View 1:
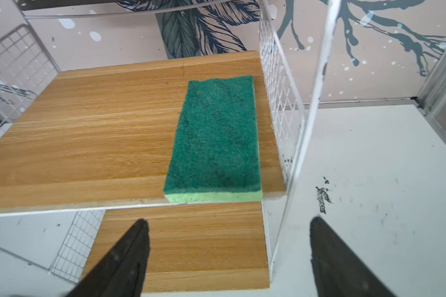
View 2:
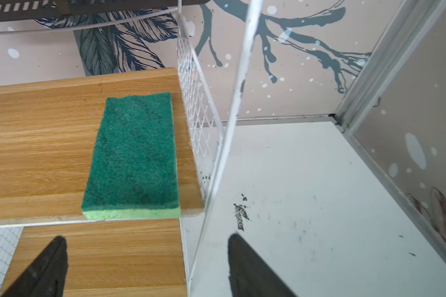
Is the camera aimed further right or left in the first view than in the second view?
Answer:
Left
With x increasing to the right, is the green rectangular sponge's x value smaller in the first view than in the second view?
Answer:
No
